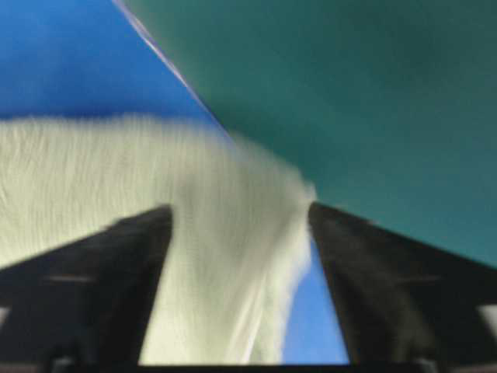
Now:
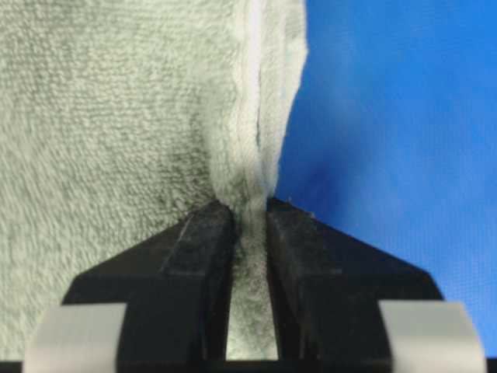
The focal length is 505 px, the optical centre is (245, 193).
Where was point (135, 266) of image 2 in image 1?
on the gripper
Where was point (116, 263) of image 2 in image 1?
on the gripper
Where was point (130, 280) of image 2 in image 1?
on the gripper
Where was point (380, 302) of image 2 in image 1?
on the gripper
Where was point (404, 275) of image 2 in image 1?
on the gripper
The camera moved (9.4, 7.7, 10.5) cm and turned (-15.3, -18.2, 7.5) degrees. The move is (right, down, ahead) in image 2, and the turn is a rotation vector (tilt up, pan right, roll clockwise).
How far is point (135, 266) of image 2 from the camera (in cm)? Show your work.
Match in image 1: it moves with the camera, so can't triangulate
Depth ~ 9.6 cm
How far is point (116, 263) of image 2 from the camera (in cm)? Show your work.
Match in image 1: it moves with the camera, so can't triangulate
Depth ~ 9.8 cm
